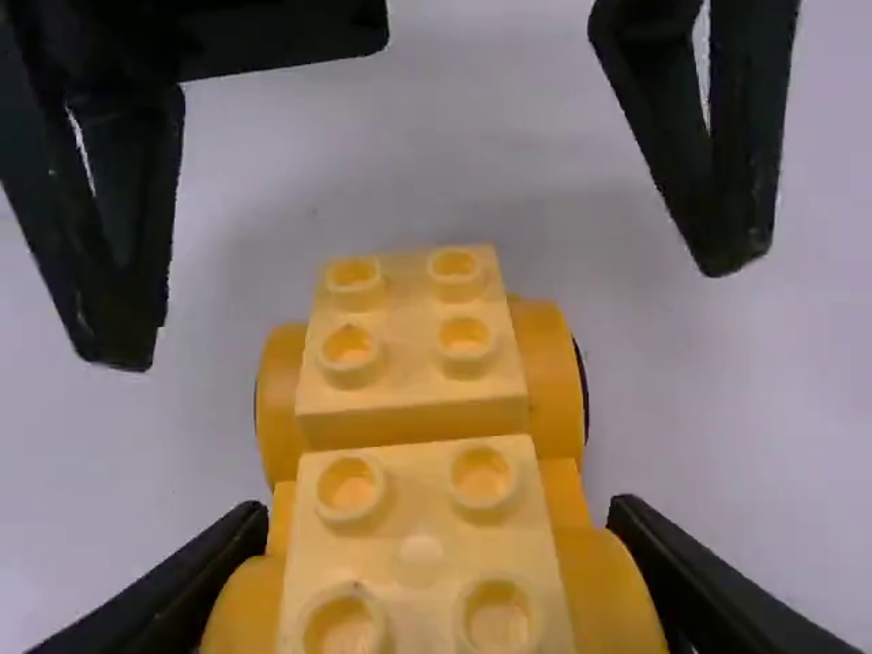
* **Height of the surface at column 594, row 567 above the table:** 3.3 centimetres
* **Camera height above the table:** 10.7 centimetres
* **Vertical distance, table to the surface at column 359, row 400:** 4.3 centimetres
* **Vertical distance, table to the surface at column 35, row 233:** 6.5 centimetres
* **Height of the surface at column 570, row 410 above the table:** 2.8 centimetres
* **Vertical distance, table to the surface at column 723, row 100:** 6.3 centimetres
